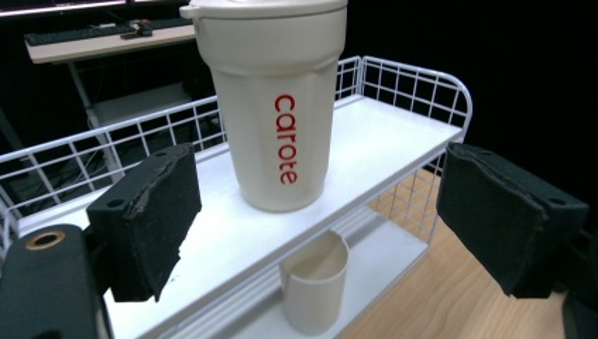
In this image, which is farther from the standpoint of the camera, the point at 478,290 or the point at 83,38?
the point at 83,38

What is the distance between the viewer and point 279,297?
0.38 meters

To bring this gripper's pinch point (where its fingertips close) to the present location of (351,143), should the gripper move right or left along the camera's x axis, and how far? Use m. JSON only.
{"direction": "right", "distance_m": 0.049}

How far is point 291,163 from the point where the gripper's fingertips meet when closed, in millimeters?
95

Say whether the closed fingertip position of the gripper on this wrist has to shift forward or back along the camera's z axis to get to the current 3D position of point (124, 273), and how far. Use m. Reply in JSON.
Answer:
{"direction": "back", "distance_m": 0.039}

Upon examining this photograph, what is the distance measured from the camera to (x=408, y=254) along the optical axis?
428mm

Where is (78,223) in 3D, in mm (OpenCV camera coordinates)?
(-163, 40, 224)

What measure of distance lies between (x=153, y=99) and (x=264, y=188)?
1696mm

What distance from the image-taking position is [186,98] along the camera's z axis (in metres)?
1.76

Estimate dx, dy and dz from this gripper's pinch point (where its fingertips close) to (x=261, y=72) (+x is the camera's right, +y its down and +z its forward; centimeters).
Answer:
(-2.5, -4.7, 5.4)

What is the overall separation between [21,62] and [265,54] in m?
1.99

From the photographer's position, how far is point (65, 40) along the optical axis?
134.0cm

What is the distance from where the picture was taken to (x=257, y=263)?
19.4 cm

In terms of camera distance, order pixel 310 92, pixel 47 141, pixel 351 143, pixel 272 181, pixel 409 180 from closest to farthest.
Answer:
pixel 310 92 < pixel 272 181 < pixel 351 143 < pixel 409 180 < pixel 47 141

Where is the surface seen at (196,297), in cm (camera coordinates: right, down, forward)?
(-5.8, 7.2, 17.3)

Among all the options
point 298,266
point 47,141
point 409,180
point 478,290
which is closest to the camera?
point 298,266

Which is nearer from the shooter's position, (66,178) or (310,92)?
(310,92)

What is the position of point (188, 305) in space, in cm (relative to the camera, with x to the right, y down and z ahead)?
(-6.2, 7.6, 16.9)

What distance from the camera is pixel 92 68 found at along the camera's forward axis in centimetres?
165.8

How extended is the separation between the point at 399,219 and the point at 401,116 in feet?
0.69

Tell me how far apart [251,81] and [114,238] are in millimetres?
120

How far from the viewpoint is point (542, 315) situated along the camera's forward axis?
1.218 ft

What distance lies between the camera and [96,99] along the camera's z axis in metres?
1.77

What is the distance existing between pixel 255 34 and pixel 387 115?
0.26m

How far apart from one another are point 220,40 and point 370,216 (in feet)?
1.30

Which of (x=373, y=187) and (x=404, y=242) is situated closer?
(x=373, y=187)

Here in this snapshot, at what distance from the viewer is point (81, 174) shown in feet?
5.73
